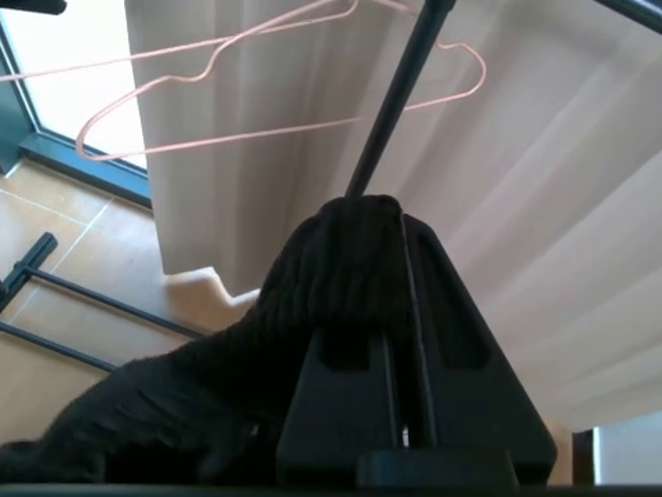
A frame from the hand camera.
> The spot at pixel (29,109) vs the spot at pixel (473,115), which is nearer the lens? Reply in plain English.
Looks like the spot at pixel (473,115).
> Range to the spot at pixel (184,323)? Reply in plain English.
1.317 m or so.
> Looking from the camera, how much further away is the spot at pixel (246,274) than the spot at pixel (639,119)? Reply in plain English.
That's about 0.695 m.
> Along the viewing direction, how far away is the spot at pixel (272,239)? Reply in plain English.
It's roughly 1.139 m from the lens.
